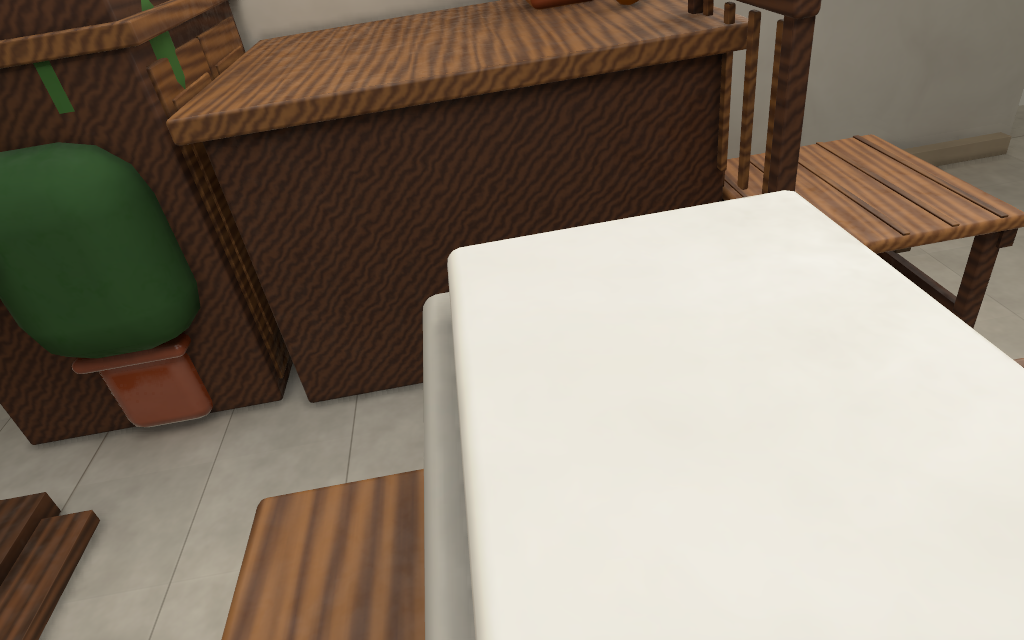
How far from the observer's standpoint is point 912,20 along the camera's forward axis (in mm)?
2870

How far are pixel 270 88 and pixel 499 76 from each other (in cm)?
65.5

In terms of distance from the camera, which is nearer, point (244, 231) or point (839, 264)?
point (839, 264)

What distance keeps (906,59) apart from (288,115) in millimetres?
2812

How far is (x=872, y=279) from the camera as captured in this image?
491 mm

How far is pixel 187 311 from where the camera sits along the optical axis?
1.984 meters

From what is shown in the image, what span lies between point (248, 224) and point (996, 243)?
6.789ft

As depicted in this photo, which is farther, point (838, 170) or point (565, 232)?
point (838, 170)

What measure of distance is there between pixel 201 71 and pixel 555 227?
1.241 m

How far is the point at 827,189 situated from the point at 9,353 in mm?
2607

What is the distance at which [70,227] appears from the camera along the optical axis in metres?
1.688

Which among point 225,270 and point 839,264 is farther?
point 225,270

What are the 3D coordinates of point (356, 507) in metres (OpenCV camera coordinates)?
(-0.198, 0.239, 0.818)

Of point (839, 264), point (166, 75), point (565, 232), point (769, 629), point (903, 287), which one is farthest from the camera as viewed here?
point (166, 75)

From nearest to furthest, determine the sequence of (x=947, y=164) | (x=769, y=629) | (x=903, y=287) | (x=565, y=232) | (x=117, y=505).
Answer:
(x=769, y=629)
(x=903, y=287)
(x=565, y=232)
(x=117, y=505)
(x=947, y=164)

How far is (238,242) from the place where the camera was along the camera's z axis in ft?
6.846

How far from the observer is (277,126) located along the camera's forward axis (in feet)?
5.526

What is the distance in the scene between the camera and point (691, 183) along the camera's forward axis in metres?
1.969

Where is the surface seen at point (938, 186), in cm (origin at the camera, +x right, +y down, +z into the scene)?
(121.8, -38.1, 183.0)

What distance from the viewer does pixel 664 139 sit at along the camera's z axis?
188.2 cm

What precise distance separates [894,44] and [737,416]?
3.268 metres

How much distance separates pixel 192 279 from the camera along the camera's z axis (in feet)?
6.516

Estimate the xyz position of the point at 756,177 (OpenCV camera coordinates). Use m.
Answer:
(0.779, -0.454, 2.044)
